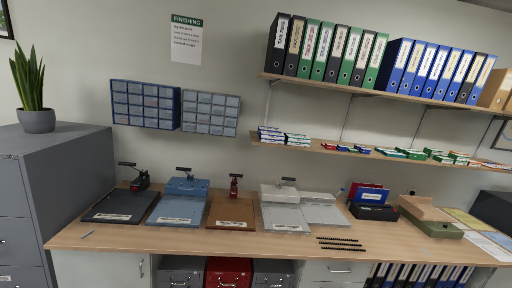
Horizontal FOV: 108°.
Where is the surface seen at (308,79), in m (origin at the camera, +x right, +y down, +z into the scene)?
(0.317, -0.389, 1.136)

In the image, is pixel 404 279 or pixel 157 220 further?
pixel 404 279

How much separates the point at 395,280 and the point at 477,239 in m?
0.790

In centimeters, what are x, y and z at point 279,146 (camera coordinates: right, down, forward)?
(15.6, 1.7, 124.9)

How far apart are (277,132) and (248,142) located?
0.344 meters

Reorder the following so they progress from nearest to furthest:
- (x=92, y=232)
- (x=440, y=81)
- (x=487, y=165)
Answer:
1. (x=92, y=232)
2. (x=440, y=81)
3. (x=487, y=165)

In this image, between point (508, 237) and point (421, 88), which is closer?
point (421, 88)

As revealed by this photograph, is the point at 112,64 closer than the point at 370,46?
No

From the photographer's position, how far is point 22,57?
1.002 m

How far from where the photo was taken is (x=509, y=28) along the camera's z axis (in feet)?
4.850

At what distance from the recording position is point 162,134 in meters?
1.505

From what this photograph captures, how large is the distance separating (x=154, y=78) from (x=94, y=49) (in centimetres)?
41.3

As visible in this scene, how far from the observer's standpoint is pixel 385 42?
1.121 metres

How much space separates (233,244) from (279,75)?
40.81 inches

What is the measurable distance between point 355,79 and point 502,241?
1844mm

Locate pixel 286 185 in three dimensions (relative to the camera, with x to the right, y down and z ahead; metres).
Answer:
(0.282, 0.383, 1.738)

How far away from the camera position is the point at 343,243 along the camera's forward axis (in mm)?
1248

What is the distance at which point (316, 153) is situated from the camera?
1665 mm

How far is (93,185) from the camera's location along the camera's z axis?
1.311m

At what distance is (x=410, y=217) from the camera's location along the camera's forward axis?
5.212 feet

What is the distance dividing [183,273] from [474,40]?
2.733 meters

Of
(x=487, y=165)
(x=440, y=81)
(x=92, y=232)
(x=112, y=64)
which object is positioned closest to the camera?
(x=92, y=232)

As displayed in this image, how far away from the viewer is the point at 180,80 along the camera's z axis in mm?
1397
